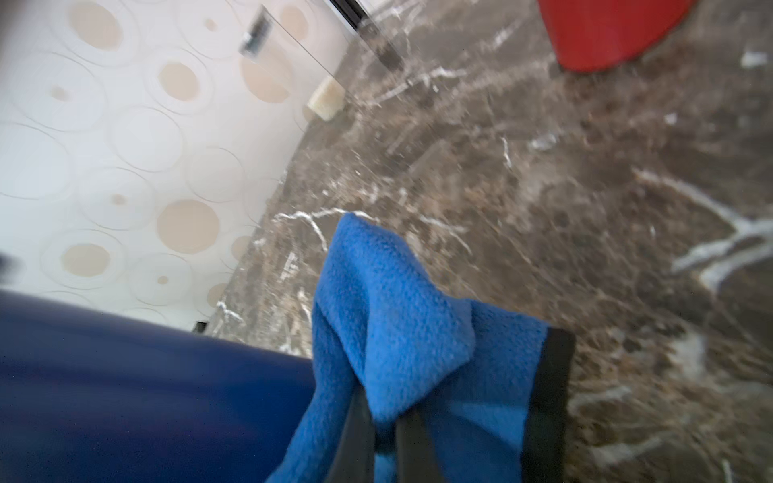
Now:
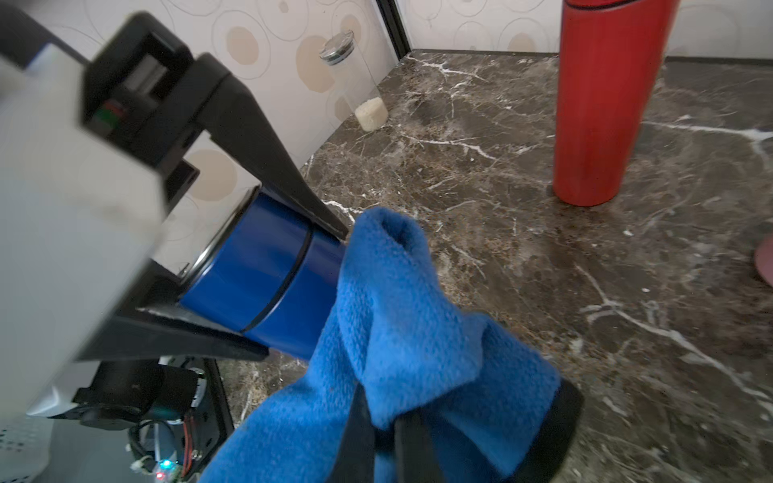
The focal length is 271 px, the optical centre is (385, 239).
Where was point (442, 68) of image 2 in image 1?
[395, 10]
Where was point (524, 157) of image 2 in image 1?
[506, 46]
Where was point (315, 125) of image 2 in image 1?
[287, 139]
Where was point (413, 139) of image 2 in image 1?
[370, 102]
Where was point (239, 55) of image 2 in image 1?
[179, 92]
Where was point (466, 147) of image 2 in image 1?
[427, 78]
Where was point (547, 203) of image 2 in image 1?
[555, 89]
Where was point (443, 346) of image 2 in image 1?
moved
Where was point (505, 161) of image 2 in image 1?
[479, 66]
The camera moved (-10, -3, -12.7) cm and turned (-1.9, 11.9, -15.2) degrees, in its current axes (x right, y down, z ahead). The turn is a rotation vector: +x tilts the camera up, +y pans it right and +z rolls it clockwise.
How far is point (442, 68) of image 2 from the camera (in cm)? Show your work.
In image 1: (395, 10)
Lens distortion: small, but non-square pixels can throw off triangulation
Depth by eye ≈ 56.9 cm
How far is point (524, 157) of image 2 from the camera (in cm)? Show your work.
In image 1: (506, 46)
Lens distortion: small, but non-square pixels can throw off triangulation
Depth by eye ≈ 37.1 cm
